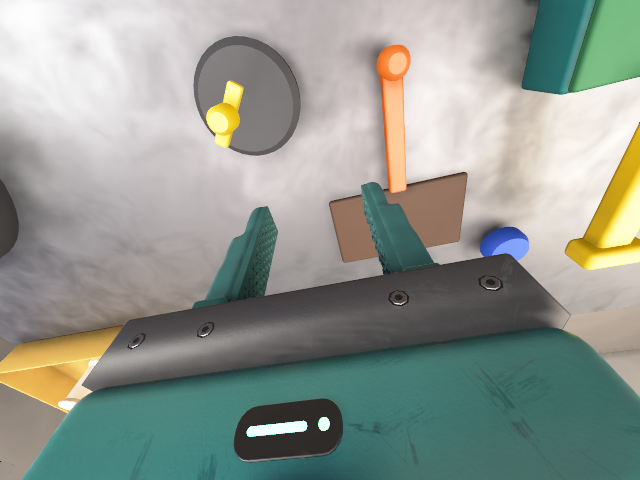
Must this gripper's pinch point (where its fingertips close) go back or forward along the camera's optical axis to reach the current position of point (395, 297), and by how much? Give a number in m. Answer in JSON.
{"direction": "back", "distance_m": 0.093}

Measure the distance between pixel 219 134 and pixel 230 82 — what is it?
0.034 meters

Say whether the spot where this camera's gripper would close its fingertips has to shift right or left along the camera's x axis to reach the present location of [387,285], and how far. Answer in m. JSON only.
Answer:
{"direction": "right", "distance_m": 0.019}

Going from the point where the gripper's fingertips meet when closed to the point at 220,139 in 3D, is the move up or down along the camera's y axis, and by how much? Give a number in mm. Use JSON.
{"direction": "up", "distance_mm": 55}

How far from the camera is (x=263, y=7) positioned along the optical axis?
196 millimetres

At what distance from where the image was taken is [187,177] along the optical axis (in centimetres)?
27.8

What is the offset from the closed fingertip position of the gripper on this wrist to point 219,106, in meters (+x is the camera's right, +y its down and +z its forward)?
(-0.062, -0.066, 0.004)

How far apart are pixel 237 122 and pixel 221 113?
0.049 feet

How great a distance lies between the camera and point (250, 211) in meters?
0.306

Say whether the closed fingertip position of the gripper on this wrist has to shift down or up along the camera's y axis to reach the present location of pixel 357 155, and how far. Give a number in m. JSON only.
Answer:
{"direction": "up", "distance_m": 0.073}

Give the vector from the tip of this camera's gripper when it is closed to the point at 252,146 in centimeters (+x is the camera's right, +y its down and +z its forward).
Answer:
(-6.5, -7.4, 9.2)

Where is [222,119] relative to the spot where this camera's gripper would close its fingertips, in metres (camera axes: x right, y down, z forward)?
(-0.060, -0.058, 0.005)

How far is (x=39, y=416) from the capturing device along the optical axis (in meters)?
1.723

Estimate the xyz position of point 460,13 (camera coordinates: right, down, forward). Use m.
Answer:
(0.115, -0.185, 0.200)

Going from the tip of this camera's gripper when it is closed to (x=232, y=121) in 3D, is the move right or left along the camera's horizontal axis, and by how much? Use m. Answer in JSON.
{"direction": "left", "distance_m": 0.055}

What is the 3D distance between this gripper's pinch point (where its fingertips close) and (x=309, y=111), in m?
0.140

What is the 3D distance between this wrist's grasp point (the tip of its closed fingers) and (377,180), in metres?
0.157

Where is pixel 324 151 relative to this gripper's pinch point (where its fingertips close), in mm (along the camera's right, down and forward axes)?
(7, -76, 112)

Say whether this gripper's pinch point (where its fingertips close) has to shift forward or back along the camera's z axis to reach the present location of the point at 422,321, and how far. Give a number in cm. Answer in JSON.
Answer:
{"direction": "back", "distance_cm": 9.9}

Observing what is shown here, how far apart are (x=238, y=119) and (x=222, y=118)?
16 mm
